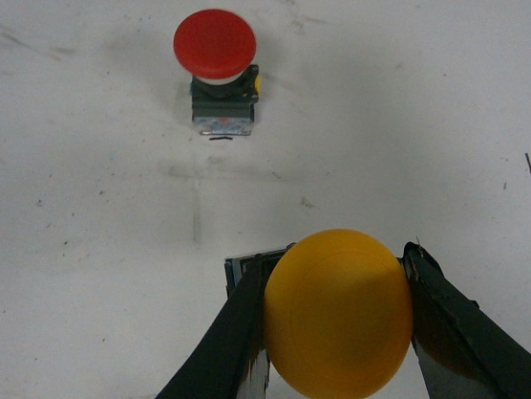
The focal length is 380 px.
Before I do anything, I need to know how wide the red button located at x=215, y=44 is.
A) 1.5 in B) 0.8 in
A
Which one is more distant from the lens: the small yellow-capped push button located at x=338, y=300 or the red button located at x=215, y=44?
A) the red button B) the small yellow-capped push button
A
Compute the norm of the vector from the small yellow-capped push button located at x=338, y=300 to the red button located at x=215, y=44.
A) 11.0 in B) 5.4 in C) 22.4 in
B
